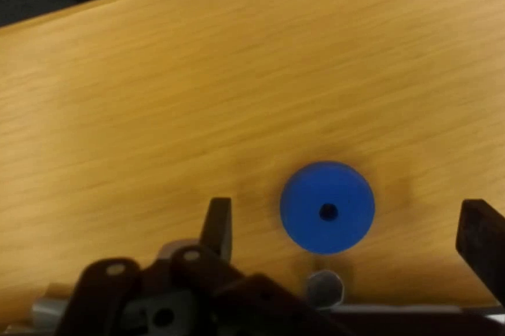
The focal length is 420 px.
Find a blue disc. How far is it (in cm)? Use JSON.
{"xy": [307, 193], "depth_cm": 17.0}
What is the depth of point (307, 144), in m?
0.175
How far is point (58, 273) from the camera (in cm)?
18.1
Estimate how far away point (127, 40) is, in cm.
16.2
